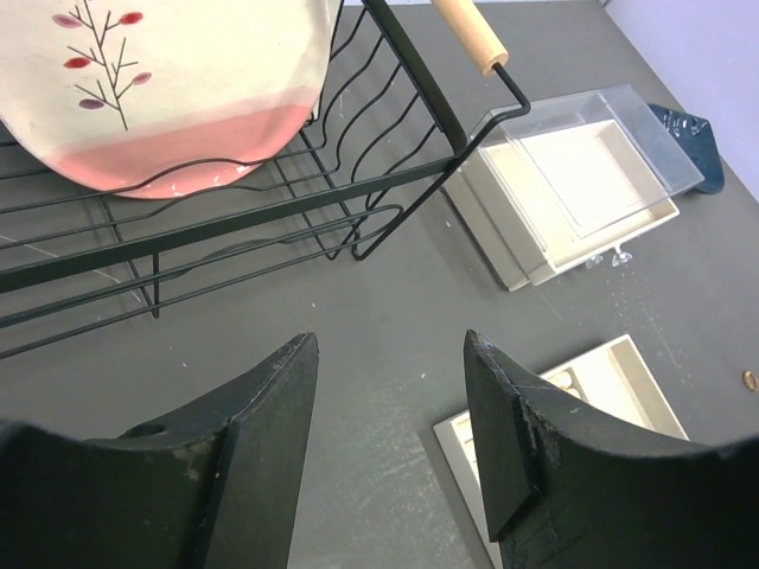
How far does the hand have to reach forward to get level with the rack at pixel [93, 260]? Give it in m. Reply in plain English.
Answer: The forward offset of the rack at pixel [93, 260] from the gripper's fingertips along the gripper's pointing direction is 0.041 m.
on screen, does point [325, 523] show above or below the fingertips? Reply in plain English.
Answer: Point [325, 523] appears below the fingertips in the image.
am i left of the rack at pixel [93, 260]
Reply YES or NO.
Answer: NO
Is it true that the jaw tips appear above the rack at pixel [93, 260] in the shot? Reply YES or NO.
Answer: NO.
